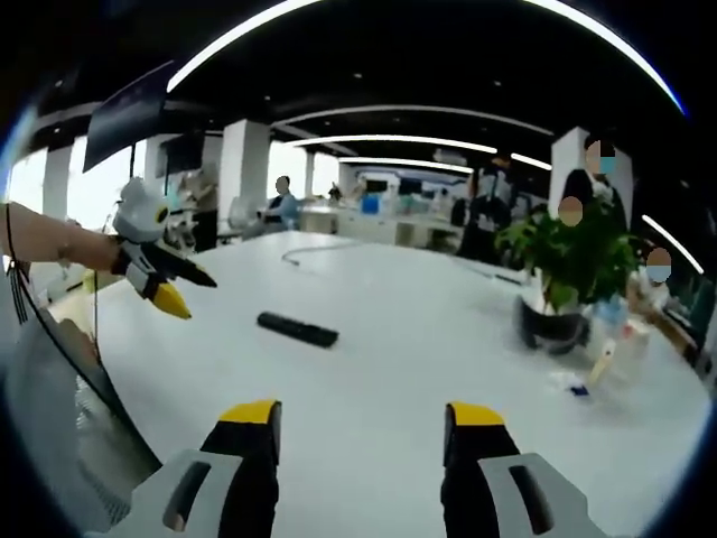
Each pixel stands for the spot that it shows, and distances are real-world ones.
Operator: Quick check: how far is the spot at (504, 360) from the spot at (304, 424)?
Robot: 332 mm.
Operator: How far are the spot at (298, 159) and the spot at (546, 323) from each other?
Robot: 5563 mm.
Operator: how about the spot at (304, 424), is it farther than 400 mm from the camera
Yes or no?
Robot: No.
Operator: Tell me the distance from the viewpoint to the spot at (536, 402).
Robot: 243 mm.
